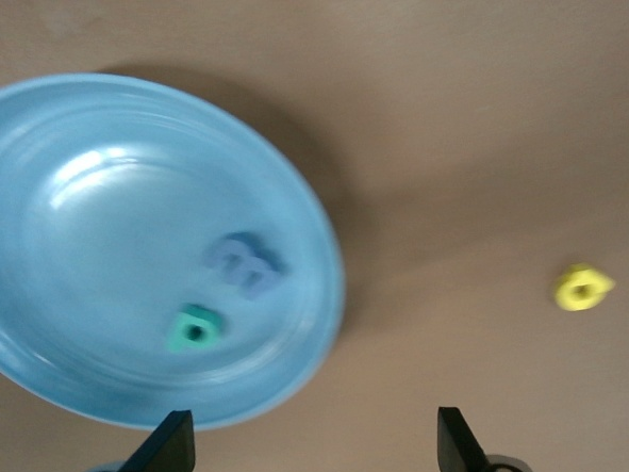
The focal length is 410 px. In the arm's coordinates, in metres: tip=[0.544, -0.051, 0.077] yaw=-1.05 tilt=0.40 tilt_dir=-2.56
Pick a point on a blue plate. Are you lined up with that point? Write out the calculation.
Blue plate: pixel (171, 274)
Where the gripper would land: (320, 320)
Error right in the picture ≈ -0.080 m
Error up in the picture ≈ 0.022 m
Picture right, in the arm's axes = (cos(yaw), sin(yaw)) = (cos(-1.05), sin(-1.05)) = (0.498, -0.867)
Picture up, in the arm's axes = (-sin(yaw), cos(yaw)) = (0.867, 0.498)
Move = error right × picture right + error up × picture up = -0.080 × (0.498, -0.867) + 0.022 × (0.867, 0.498) = (-0.021, 0.080) m
New position = tip + move = (0.544, -0.051) + (-0.021, 0.080) = (0.523, 0.029) m
Length of the move = √((-0.021)² + 0.080²) = 0.083 m
Lined up (within 0.02 m)? 0.083 ≥ 0.02, so no
